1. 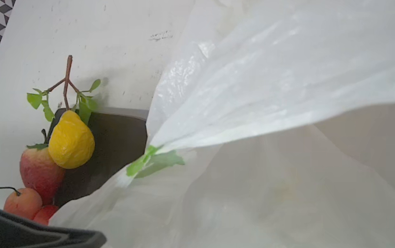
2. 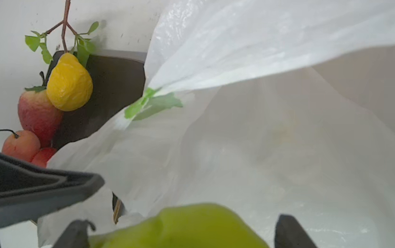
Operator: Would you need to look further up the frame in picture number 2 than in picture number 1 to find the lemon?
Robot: Yes
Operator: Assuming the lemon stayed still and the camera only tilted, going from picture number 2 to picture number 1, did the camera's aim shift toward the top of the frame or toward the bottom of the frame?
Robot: Toward the top of the frame
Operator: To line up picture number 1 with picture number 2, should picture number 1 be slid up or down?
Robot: Up
